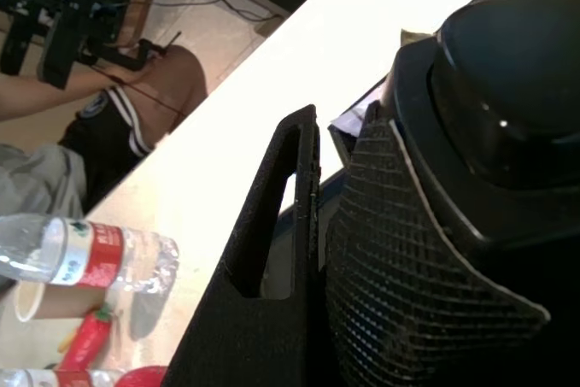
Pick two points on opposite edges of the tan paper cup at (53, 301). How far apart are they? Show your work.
Real size ≈ 10.3 cm
Opposite edges: (14, 301), (103, 301)
Apparent size = 103 - 14 = 89 px
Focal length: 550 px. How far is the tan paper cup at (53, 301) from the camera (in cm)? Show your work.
Distance = focal length × real size / apparent size = 550 × 10.3 / 89 = 63.7 cm
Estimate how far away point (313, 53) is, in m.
0.500
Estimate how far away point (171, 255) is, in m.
0.589
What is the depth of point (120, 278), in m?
0.554
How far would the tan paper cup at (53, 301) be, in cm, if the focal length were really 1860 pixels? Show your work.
Distance = focal length × real size / apparent size = 1860 × 10.3 / 89 = 215.3 cm
